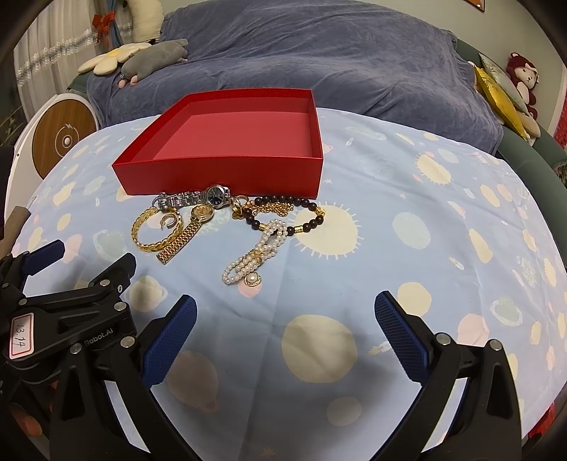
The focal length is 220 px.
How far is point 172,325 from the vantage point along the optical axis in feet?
0.257

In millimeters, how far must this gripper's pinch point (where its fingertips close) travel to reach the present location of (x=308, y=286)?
40

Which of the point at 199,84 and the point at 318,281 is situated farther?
the point at 199,84

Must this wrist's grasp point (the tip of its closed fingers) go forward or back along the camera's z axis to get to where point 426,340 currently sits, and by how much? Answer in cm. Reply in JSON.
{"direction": "back", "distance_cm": 6.6}

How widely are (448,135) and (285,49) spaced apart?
896 mm

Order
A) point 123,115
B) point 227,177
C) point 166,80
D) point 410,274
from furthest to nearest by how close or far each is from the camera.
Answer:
point 123,115, point 166,80, point 227,177, point 410,274

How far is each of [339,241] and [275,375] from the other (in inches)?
4.88

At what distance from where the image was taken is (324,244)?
0.620 feet

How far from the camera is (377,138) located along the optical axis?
30.8 cm

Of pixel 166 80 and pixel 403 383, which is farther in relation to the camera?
pixel 166 80

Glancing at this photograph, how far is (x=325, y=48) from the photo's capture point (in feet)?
2.693

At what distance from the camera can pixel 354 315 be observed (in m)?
0.148

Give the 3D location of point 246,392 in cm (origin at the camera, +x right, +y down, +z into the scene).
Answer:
(-2.4, 10.6, 11.3)

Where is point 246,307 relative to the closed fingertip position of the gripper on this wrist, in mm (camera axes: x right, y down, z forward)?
(-29, 20, 24)

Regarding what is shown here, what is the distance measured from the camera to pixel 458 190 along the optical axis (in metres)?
0.246

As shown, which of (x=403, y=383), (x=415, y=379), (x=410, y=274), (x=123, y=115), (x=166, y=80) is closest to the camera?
(x=415, y=379)

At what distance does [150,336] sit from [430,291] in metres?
0.204

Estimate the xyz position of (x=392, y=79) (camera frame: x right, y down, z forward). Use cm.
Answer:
(47.5, -65.5, 69.0)

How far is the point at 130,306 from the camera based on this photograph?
144mm

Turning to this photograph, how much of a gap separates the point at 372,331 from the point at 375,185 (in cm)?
16.9

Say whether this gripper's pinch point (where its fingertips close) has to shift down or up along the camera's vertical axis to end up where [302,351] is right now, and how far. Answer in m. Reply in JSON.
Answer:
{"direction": "down", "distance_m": 0.046}

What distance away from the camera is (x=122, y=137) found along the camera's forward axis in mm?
347

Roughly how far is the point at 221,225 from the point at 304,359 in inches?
5.40

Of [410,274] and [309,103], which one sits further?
[309,103]

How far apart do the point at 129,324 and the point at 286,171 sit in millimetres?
177

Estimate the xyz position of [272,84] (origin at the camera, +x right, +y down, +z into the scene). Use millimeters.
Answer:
(-41, -561, 704)

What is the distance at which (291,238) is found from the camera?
192 millimetres
